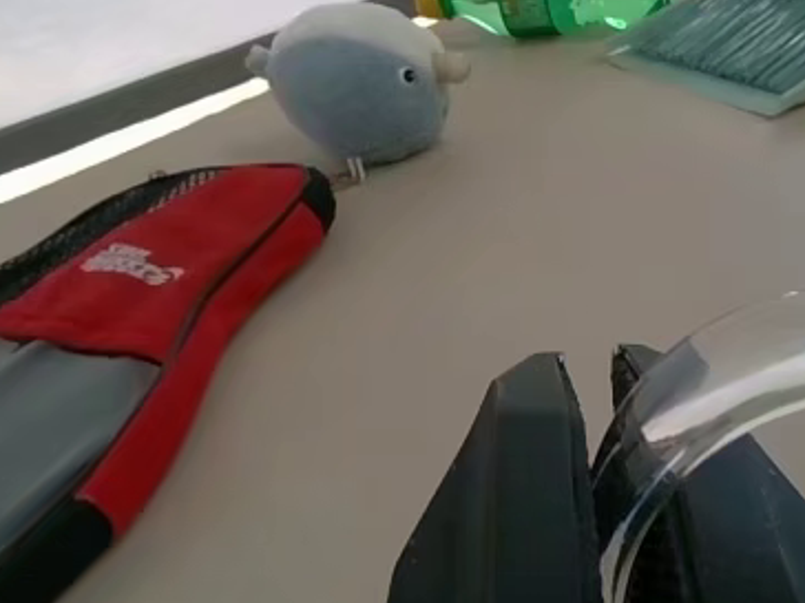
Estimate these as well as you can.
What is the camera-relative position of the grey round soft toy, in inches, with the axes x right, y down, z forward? [-2.4, -3.9, 15.0]
